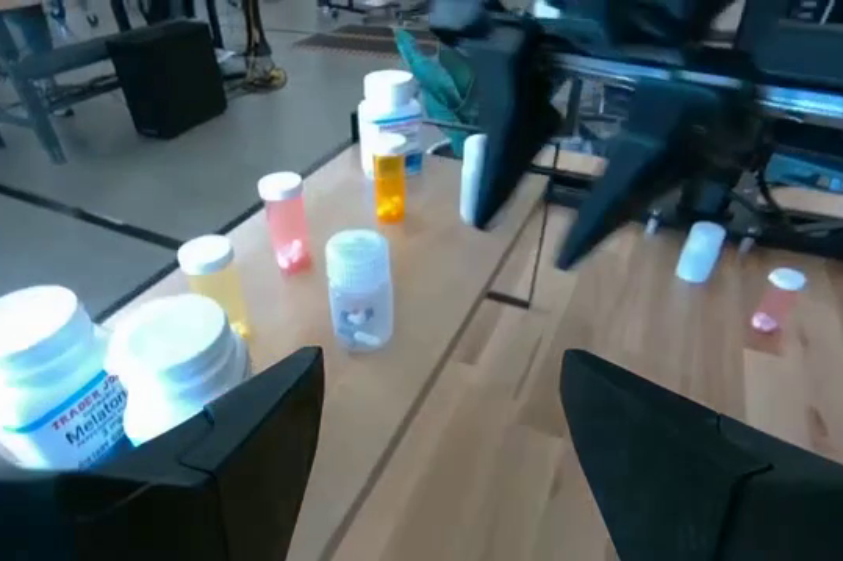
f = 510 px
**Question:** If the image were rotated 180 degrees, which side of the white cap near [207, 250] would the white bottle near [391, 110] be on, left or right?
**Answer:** left

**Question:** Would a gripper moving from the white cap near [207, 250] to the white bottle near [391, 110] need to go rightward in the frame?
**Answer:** yes

